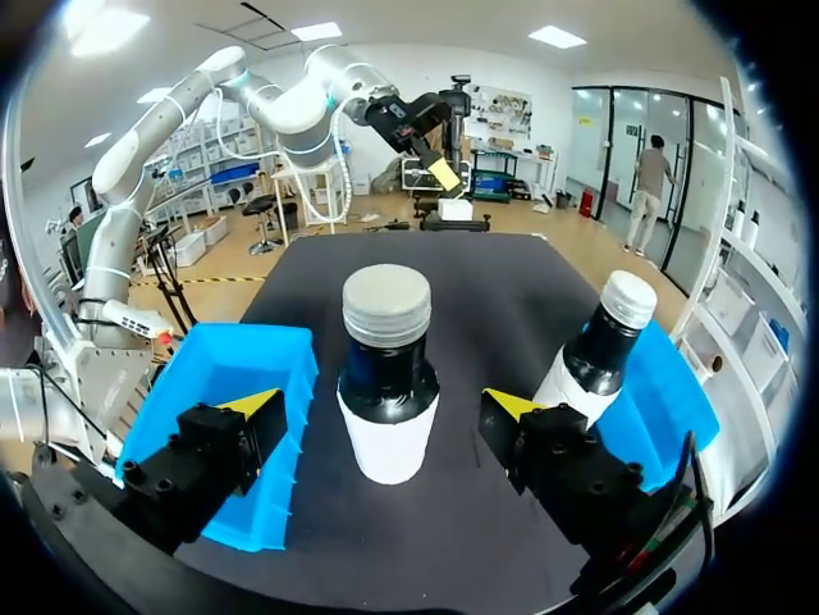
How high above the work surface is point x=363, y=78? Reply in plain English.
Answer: Its height is 0.356 m.
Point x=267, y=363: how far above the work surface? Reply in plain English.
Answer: Its height is 0.023 m.
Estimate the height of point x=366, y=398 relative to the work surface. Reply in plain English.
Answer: It's 0.143 m up.
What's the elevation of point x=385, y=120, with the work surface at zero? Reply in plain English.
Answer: It's 0.277 m up.
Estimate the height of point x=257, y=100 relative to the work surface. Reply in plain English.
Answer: Its height is 0.371 m.
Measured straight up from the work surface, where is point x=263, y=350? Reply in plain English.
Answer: It's 0.045 m up.
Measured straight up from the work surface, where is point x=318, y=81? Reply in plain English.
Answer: Its height is 0.365 m.
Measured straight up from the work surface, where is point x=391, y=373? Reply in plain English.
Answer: Its height is 0.164 m.
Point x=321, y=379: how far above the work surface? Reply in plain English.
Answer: It's 0.000 m up.
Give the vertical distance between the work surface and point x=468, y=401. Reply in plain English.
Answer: Its height is 0.000 m.
